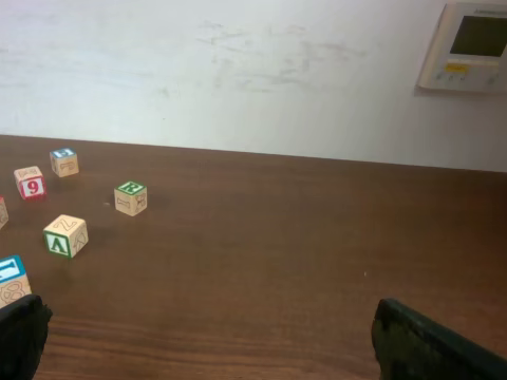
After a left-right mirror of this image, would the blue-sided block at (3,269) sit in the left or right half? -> right
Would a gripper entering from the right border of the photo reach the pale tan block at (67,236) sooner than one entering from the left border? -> no
